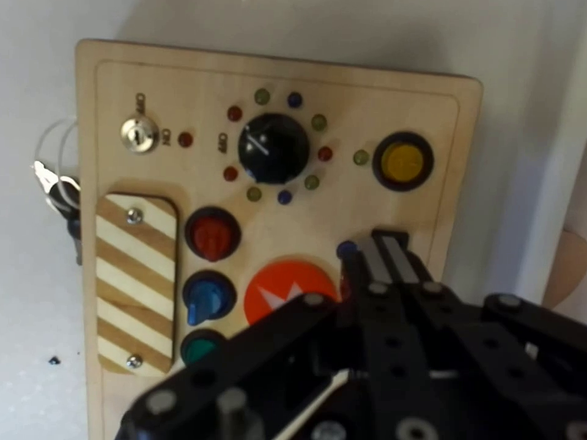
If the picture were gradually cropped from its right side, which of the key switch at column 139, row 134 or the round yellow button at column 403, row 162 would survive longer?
the key switch

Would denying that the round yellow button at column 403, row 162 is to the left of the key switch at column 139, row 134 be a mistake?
no

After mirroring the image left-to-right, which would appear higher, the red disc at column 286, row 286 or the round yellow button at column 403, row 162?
the round yellow button

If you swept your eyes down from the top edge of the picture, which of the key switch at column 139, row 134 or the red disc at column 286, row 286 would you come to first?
the key switch

